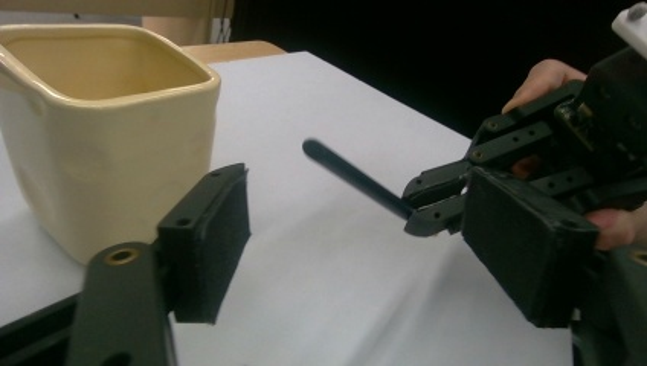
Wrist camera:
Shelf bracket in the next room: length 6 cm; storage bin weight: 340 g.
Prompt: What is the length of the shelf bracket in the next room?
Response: The shelf bracket is 6 cm long.

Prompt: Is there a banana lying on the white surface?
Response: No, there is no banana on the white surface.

Prompt: What's the range from the camera to the cup located at 107,145?
Response: 0.141m

Prompt: Distance of the spot at pixel 37,261 relative to the cup located at 107,145?
Response: 0.103m

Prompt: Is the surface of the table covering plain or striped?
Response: Plain white

Prompt: Is the spot at pixel 37,261 further away from the camera than the spot at pixel 197,316?
Response: yes

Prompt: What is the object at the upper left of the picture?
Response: A cream-coloured cup

Prompt: quick q: the spot at pixel 333,270 under 0.57m from the cam?
Response: yes

